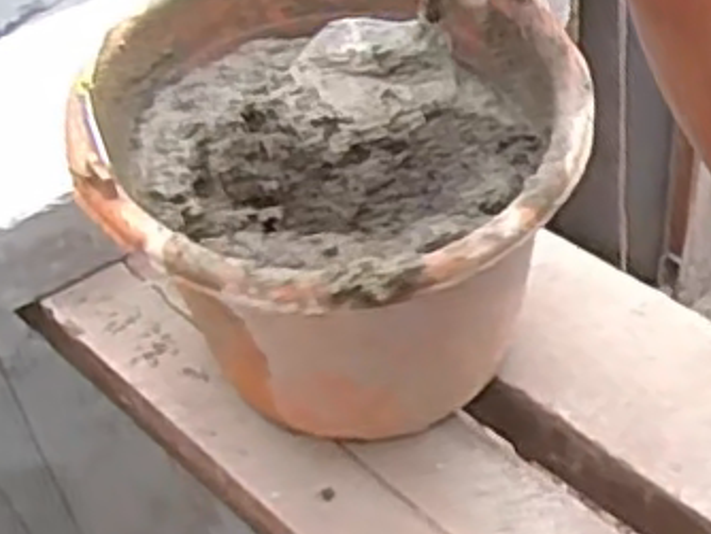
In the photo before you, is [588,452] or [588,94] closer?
[588,94]

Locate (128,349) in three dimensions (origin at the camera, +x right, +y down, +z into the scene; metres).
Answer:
(-0.144, 0.053, 0.777)

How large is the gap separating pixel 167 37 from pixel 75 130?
10.4 cm

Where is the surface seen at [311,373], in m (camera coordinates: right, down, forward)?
(-0.023, 0.056, 0.633)

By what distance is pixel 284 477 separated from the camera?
69.1cm

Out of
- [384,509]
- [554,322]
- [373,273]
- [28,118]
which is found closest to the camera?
[373,273]

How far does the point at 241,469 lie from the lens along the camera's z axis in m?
0.700

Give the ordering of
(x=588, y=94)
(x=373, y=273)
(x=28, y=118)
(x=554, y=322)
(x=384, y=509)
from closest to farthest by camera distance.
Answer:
(x=373, y=273) → (x=588, y=94) → (x=384, y=509) → (x=554, y=322) → (x=28, y=118)

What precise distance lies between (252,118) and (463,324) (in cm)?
15.6

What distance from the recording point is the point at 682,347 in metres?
0.711

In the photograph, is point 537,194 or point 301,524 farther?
point 301,524

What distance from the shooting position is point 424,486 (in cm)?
67.1

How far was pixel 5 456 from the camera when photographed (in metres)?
2.563

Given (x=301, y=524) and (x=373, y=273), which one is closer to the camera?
(x=373, y=273)

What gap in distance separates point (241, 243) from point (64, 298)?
0.833ft

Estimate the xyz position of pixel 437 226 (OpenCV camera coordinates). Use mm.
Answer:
(41, -20, 593)

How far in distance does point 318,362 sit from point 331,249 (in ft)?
0.225

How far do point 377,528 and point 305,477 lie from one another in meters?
0.056

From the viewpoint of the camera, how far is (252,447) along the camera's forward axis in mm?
708

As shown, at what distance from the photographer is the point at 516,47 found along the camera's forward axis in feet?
2.220

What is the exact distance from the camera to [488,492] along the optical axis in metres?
0.666

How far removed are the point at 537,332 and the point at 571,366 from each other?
3.3 cm

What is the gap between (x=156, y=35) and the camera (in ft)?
2.285
